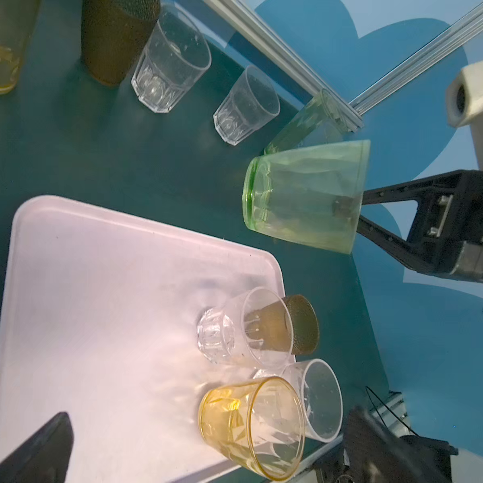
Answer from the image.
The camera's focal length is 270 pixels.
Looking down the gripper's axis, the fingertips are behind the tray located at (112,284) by 7.2 in.
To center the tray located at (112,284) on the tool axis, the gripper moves 3.8 in left and 2.2 in down.
